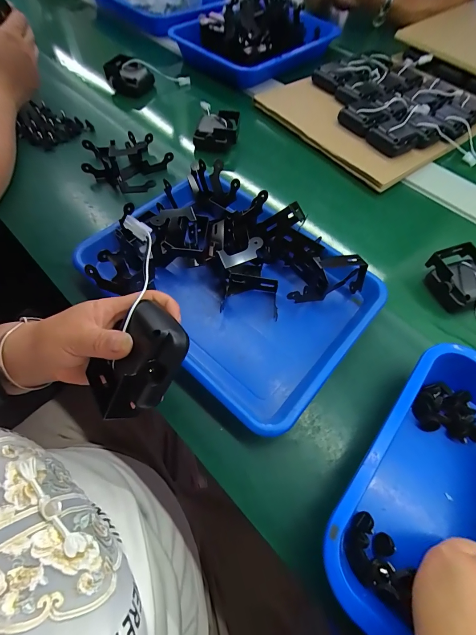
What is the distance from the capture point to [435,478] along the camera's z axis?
29.6 cm

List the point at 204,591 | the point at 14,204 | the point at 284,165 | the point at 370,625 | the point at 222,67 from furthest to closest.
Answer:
the point at 222,67
the point at 284,165
the point at 14,204
the point at 204,591
the point at 370,625

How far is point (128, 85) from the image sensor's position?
67.6 cm

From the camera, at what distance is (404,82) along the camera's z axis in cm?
63.1

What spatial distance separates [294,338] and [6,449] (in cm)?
28.6

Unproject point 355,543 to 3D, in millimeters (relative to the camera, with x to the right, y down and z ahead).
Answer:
(100, 192, 260)

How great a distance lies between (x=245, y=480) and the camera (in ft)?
0.95

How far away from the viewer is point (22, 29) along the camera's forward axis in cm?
54.7

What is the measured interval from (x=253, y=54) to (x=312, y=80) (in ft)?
0.52

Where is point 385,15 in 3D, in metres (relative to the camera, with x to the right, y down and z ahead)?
(0.392, -0.806, 0.813)

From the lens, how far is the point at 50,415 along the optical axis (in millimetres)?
503

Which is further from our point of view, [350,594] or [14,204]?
[14,204]

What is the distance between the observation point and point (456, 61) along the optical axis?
0.67 metres

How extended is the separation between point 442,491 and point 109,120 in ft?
2.64

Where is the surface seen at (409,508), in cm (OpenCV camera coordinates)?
(15.8, 17.7, 28.2)

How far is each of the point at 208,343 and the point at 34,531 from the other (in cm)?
21.3

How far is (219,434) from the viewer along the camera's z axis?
12.11 inches

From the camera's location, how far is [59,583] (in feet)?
0.59

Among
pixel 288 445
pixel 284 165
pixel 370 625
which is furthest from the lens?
pixel 284 165

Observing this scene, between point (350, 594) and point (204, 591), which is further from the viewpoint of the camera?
point (204, 591)

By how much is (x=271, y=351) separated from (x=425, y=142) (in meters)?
0.50

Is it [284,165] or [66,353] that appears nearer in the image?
[66,353]

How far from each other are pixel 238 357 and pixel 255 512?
0.492 feet
